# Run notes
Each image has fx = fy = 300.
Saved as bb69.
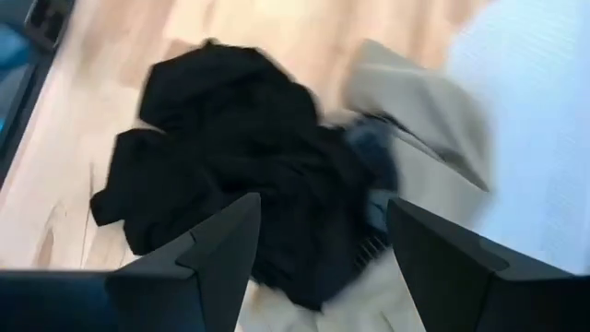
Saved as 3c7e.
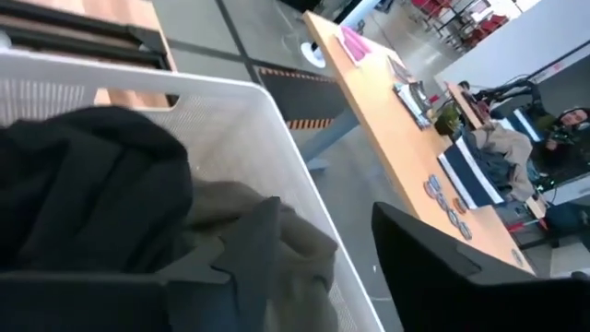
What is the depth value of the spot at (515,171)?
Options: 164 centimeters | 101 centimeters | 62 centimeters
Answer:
101 centimeters
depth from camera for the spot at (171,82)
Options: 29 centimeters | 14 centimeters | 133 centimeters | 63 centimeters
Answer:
29 centimeters
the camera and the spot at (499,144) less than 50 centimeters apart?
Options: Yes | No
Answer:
No
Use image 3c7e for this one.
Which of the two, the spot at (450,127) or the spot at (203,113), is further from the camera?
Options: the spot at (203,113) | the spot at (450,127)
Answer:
the spot at (450,127)
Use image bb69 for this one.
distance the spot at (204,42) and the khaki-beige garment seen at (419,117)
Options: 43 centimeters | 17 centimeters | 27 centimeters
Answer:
27 centimeters
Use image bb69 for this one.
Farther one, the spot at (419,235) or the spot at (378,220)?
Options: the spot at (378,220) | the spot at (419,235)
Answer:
the spot at (378,220)
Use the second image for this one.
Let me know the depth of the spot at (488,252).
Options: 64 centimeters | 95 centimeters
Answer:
95 centimeters
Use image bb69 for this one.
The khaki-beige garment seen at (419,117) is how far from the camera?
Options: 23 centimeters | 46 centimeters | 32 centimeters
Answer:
32 centimeters
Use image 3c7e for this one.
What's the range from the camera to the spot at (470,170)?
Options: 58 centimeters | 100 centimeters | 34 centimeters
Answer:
100 centimeters
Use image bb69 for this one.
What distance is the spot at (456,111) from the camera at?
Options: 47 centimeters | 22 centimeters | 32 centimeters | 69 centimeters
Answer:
32 centimeters
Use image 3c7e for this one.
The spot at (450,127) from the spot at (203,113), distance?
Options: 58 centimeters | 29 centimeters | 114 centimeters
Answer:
114 centimeters
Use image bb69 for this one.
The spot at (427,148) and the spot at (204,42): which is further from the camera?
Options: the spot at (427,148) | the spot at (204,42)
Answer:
the spot at (204,42)
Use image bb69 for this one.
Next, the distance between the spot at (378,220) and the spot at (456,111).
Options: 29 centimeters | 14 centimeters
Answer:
14 centimeters
